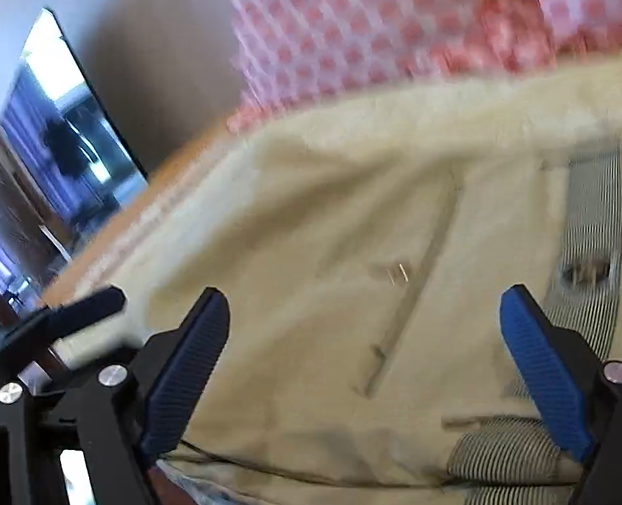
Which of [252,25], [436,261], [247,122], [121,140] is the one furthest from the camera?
[121,140]

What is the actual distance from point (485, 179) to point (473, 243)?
4.5cm

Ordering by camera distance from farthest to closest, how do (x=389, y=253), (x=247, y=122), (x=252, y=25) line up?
1. (x=247, y=122)
2. (x=252, y=25)
3. (x=389, y=253)

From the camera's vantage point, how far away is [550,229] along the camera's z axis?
0.522ft

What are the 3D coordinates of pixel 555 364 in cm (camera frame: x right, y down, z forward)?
(5.3, 2.7, 7.5)

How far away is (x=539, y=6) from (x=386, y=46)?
193mm

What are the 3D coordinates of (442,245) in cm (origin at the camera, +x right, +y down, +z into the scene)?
(6.6, -0.3, 19.7)

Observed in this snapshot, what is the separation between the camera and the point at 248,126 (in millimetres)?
640

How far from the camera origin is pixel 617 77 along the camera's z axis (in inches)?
9.42

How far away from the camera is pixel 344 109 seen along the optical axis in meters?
0.472

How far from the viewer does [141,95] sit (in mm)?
1034

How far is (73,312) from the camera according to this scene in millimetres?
221

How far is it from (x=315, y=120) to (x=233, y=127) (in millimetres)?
240

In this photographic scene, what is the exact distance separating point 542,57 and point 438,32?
13.3cm

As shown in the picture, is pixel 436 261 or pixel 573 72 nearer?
pixel 436 261

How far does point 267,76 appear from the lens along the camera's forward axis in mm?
584

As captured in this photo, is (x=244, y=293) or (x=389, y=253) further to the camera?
(x=244, y=293)

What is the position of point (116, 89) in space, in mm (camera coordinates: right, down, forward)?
(-632, -480, 1090)

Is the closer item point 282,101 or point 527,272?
point 527,272

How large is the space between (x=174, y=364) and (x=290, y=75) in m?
0.545

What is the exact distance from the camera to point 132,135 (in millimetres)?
1206

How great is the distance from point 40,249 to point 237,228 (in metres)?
3.534

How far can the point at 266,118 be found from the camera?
24.28 inches
